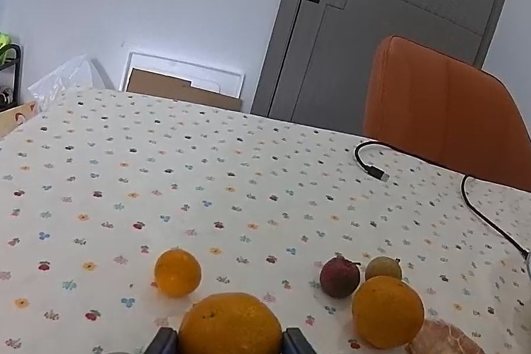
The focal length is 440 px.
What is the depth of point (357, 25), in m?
1.546
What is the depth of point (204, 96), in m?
1.651
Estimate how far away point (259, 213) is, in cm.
33.9
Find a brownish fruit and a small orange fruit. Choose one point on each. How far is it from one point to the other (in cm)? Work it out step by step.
Brownish fruit: pixel (341, 277), depth ~ 26.8 cm
Small orange fruit: pixel (228, 336), depth ~ 13.7 cm
Gap in the image plane ~ 6.8 cm
Depth gap = 26.8 - 13.7 = 13.1 cm
Total distance = sqrt(gap in the image plane**2 + depth gap**2) = sqrt(6.8**2 + 13.1**2) = 14.8 cm
